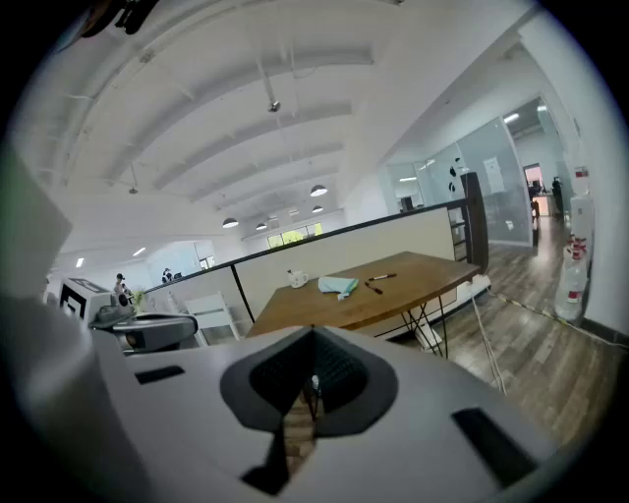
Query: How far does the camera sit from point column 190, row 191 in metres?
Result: 3.69 m
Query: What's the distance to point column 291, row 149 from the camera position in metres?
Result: 3.77 m
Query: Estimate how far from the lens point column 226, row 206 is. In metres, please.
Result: 5.17 m
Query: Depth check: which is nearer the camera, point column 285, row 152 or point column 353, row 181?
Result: point column 285, row 152
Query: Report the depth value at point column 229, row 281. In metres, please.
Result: 1.01 m
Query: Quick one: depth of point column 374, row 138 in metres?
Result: 2.57 m
